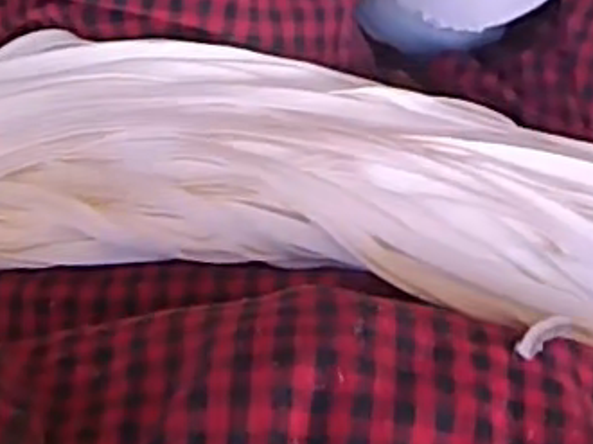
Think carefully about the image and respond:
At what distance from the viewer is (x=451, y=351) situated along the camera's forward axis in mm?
267

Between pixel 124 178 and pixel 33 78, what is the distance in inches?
2.73

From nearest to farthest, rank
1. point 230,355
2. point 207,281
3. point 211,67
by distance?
point 230,355 < point 207,281 < point 211,67

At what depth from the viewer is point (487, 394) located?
0.260 metres

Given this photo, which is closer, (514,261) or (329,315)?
(329,315)

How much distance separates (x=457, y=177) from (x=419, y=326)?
9.7 cm

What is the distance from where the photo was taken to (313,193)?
1.123ft

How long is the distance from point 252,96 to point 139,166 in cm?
4.7

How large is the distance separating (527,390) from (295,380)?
61 millimetres

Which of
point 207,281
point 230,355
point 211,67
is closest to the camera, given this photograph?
point 230,355

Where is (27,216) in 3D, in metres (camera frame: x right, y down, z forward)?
(-0.092, -0.002, 0.355)

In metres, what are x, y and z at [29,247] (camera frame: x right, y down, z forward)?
(-0.091, 0.009, 0.353)

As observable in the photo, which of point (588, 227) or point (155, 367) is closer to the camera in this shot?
point (155, 367)

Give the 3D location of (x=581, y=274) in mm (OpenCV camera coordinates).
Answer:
(94, 17, 351)

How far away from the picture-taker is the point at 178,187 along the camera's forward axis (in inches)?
13.70

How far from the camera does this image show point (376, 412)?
0.816ft

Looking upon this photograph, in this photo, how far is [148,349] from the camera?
271mm

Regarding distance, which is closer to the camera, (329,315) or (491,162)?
(329,315)

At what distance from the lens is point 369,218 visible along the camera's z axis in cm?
34.2

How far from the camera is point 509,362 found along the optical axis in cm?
27.1

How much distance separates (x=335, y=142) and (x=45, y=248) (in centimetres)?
10.4

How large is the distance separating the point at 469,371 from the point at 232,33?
17.8 cm

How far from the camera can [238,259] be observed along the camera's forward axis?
344 mm
